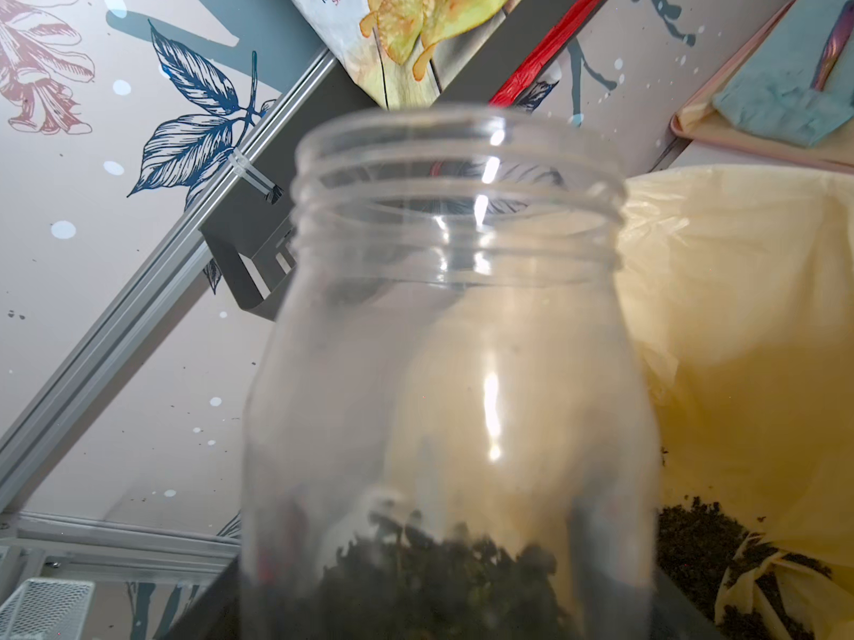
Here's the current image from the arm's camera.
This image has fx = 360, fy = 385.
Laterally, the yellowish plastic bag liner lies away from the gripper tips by 7.4 in to the right.
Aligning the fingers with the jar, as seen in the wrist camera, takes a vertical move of 1.0 in up.
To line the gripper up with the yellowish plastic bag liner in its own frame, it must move 0.6 in up.
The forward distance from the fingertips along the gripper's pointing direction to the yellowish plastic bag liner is 4.6 in.
